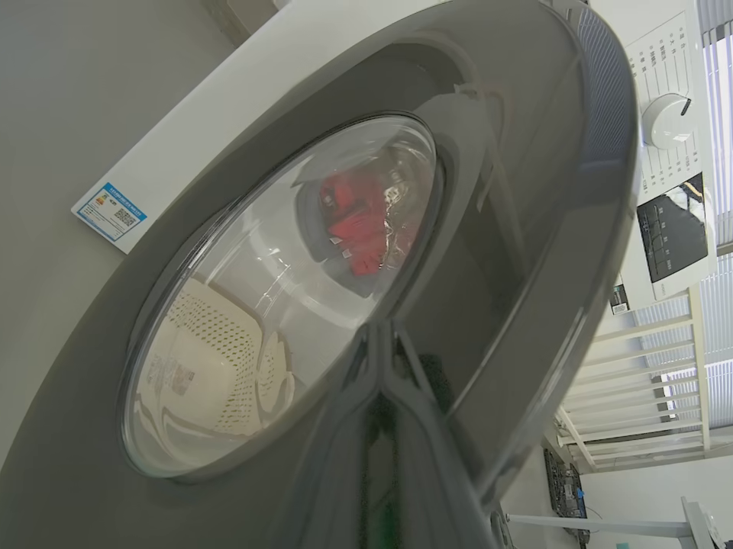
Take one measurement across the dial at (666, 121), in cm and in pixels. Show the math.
Real size: about 5.4 cm
Opposite edges: (665, 95), (669, 149)
Size in pixels = sqrt((669 - 665)^2 + (149 - 95)^2) = 54 px
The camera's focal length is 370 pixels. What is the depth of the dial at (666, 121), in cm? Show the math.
Distance = focal length * real size / size in pixels = 370 * 5.4 / 54 = 37.0 cm
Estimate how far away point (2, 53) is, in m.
0.507
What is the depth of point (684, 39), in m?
0.315
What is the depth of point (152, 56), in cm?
73.6
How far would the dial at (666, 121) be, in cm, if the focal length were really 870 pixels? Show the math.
Distance = focal length * real size / size in pixels = 870 * 5.4 / 54 = 87.0 cm
